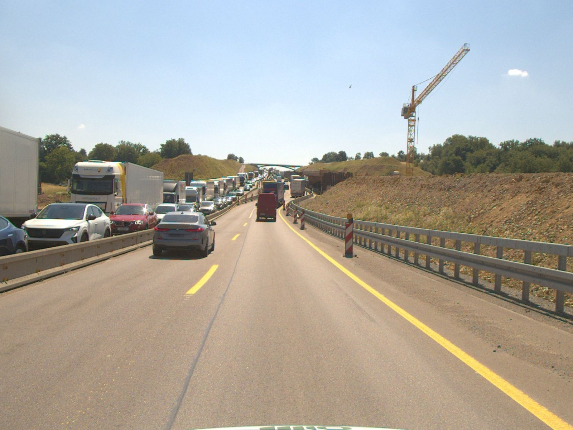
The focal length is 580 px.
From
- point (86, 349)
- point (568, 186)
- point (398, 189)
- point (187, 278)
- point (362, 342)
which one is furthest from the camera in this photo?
point (398, 189)

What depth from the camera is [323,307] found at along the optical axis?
9.39m

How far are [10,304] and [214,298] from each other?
3.32m

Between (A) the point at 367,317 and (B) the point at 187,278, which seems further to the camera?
(B) the point at 187,278

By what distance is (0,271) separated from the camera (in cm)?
1020

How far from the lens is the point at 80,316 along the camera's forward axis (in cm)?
828

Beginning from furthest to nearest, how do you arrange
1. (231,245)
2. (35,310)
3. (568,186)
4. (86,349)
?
(568,186) > (231,245) > (35,310) > (86,349)

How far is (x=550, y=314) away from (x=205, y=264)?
31.1ft

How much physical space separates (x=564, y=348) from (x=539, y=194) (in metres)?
23.8

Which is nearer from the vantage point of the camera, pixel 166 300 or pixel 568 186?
pixel 166 300

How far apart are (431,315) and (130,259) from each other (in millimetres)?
10876

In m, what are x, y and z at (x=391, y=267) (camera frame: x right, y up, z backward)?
(3.12, -1.48, -17.31)

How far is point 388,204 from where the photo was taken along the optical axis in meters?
51.5

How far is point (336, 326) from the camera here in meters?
7.98

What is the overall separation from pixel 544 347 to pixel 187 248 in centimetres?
1201

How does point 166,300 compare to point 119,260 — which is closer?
point 166,300

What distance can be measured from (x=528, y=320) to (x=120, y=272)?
915 cm

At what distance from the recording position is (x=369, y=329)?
25.7 feet

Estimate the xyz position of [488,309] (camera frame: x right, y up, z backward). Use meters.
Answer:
(3.44, -1.53, -9.91)

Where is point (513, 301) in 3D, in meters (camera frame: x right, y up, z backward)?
(4.36, -1.58, -11.20)

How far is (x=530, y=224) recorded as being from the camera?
2543cm

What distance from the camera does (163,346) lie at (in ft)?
21.2

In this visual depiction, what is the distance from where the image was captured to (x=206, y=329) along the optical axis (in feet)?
25.1
